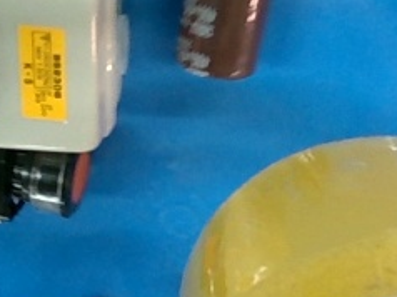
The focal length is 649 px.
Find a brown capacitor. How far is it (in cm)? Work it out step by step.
Location: (222, 10)
Opposite edges: (183, 0), (265, 16)
Apparent size = √((265 - 183)² + (16 - 0)²) = 84 px
Actual size ≈ 2.8 cm
Distance = focal length × actual size / apparent size = 649 × 2.8 / 84 = 21.6 cm
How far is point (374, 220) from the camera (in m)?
0.111
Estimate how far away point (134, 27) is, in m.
0.244
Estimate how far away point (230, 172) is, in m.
0.273
